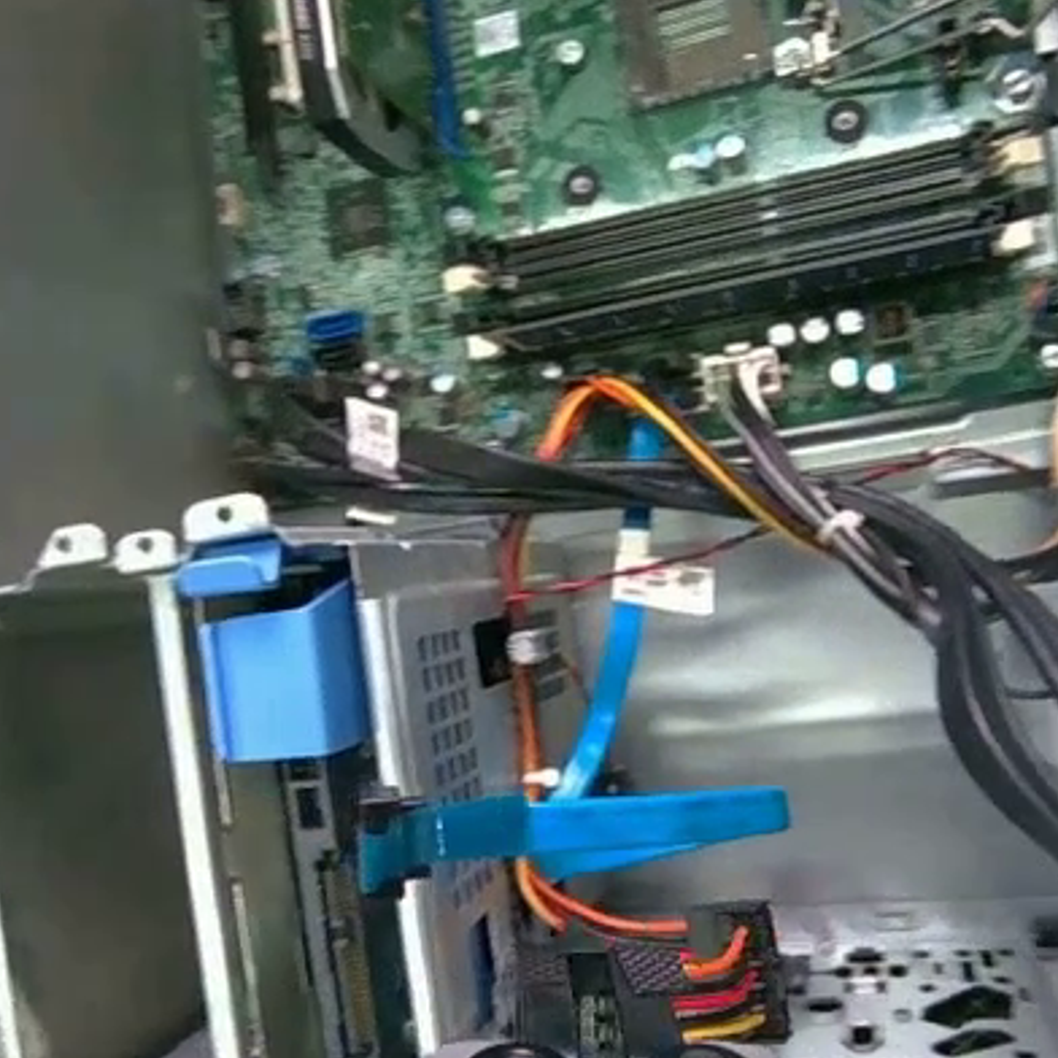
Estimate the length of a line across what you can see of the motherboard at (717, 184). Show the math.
Actual size ≈ 24.4 cm
Edge pixels: (222, 184), (1048, 184)
Apparent size = 1048 - 222 = 826 px
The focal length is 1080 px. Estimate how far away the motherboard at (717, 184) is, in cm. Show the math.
Distance = focal length · actual size / apparent size = 1080 · 24.4 / 826 = 31.9 cm
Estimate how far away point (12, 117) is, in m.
0.250
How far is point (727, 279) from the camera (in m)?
0.291
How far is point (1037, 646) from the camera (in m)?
0.210
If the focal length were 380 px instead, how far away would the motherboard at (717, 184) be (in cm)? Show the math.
Distance = focal length · actual size / apparent size = 380 · 24.4 / 826 = 11.2 cm
